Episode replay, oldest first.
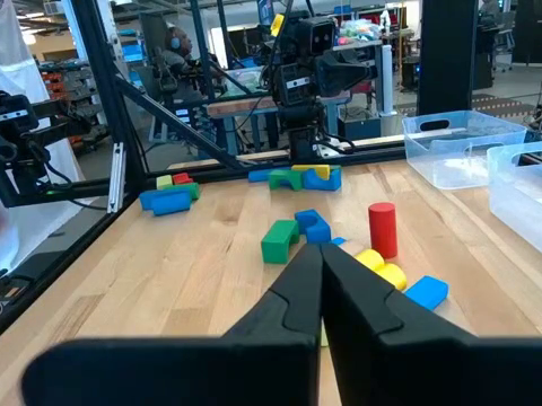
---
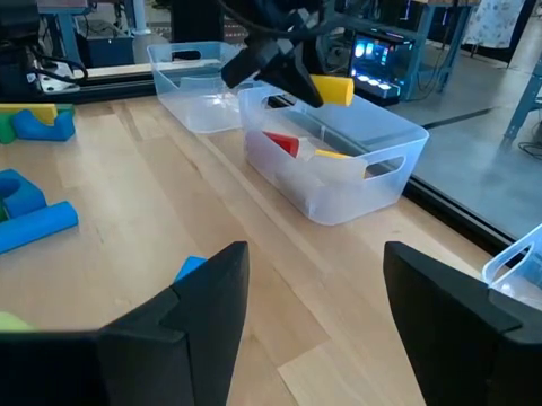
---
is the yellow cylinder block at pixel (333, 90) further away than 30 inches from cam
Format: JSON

{"estimate": false}

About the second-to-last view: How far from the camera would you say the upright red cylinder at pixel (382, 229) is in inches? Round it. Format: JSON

{"estimate_in": 16}

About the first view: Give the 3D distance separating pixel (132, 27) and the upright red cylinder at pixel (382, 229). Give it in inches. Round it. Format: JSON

{"estimate_in": 186}

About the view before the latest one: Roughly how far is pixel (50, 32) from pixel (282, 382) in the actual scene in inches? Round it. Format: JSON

{"estimate_in": 215}

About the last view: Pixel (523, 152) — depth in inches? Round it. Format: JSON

{"estimate_in": 105}

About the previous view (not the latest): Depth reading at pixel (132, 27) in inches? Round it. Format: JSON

{"estimate_in": 168}

